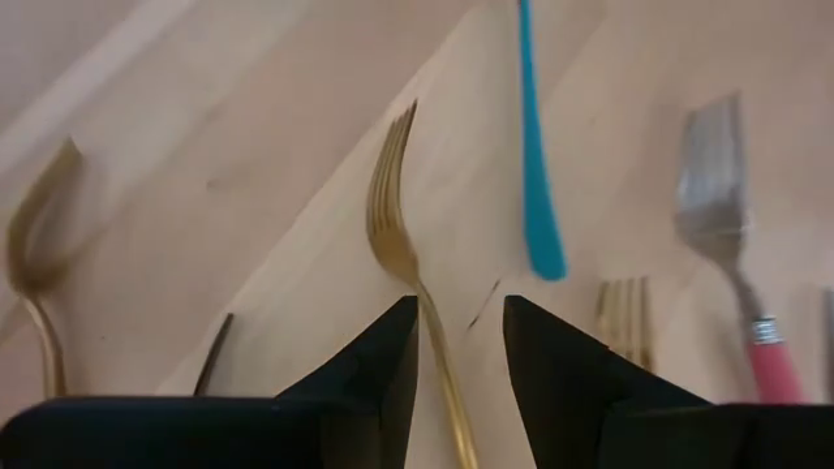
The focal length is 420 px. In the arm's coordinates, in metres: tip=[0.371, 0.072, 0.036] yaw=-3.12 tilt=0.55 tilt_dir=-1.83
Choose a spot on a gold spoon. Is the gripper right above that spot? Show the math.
Gold spoon: pixel (37, 235)
Spot straight below the gripper: (428, 312)
Offset right in the image: about -0.130 m
Offset up in the image: about 0.026 m
Image right, in the arm's axes = (cos(yaw), sin(yaw)) = (cos(-3.12), sin(-3.12)) = (-1.000, -0.022)
Image up, in the arm's axes = (-sin(yaw), cos(yaw)) = (0.022, -1.000)
Move = offset right * image right + offset up * image up = -0.130 * (-1.000, -0.022) + 0.026 * (0.022, -1.000) = (0.131, -0.023) m
New position = tip + move = (0.371, 0.072) + (0.131, -0.023) = (0.502, 0.049) m
Distance to move = sqrt(0.131^2 + (-0.023)^2) = 0.133 m
Lined up (within 0.02 m)? 0.133 >= 0.02, so no
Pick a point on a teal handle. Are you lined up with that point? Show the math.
Teal handle: pixel (534, 170)
Spot straight below the gripper: (428, 312)
Offset right in the image: about 0.044 m
Offset up in the image: about 0.056 m
Image right, in the arm's axes = (cos(yaw), sin(yaw)) = (cos(-3.12), sin(-3.12)) = (-1.000, -0.022)
Image up, in the arm's axes = (-sin(yaw), cos(yaw)) = (0.022, -1.000)
Move = offset right * image right + offset up * image up = 0.044 * (-1.000, -0.022) + 0.056 * (0.022, -1.000) = (-0.043, -0.057) m
New position = tip + move = (0.371, 0.072) + (-0.043, -0.057) = (0.328, 0.015) m
Distance to move = sqrt((-0.043)^2 + (-0.057)^2) = 0.071 m
Lined up (within 0.02 m)? 0.071 >= 0.02, so no
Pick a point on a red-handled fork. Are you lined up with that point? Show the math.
Red-handled fork: pixel (730, 248)
Spot straight below the gripper: (428, 312)
Offset right in the image: about 0.117 m
Offset up in the image: about 0.023 m
Image right, in the arm's axes = (cos(yaw), sin(yaw)) = (cos(-3.12), sin(-3.12)) = (-1.000, -0.022)
Image up, in the arm's axes = (-sin(yaw), cos(yaw)) = (0.022, -1.000)
Move = offset right * image right + offset up * image up = 0.117 * (-1.000, -0.022) + 0.023 * (0.022, -1.000) = (-0.116, -0.026) m
New position = tip + move = (0.371, 0.072) + (-0.116, -0.026) = (0.255, 0.046) m
Distance to move = sqrt((-0.116)^2 + (-0.026)^2) = 0.119 m
Lined up (within 0.02 m)? 0.119 >= 0.02, so no
